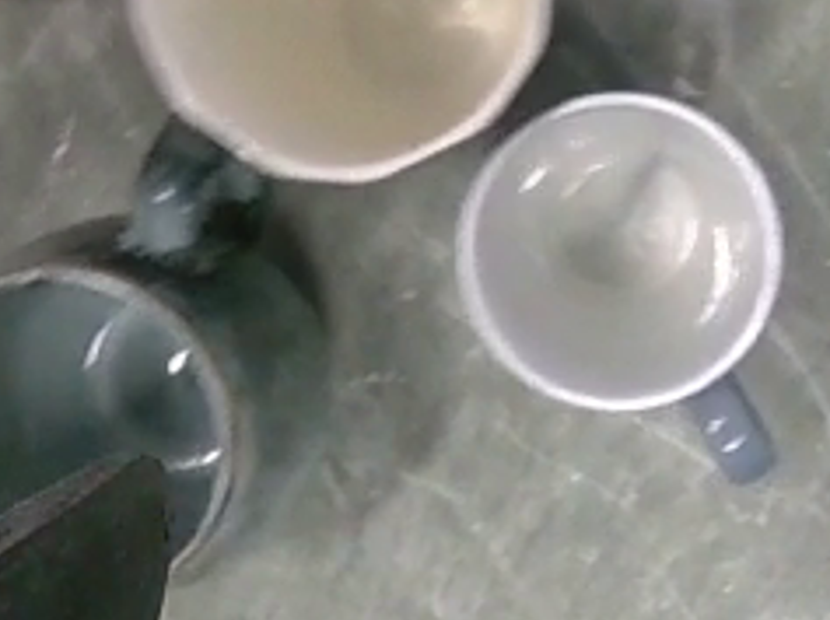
To separate the light grey mug at pixel (625, 250) from the dark grey mug at pixel (71, 408) by inserting the gripper between them, on which side of the light grey mug at pixel (625, 250) does it enter in the image, right or left?
A. right
B. left
B
If a bug swapped left and right in a detector, which object would it wrongly call the right one, the light grey mug at pixel (625, 250) or the dark grey mug at pixel (71, 408)?
A. the dark grey mug
B. the light grey mug
A
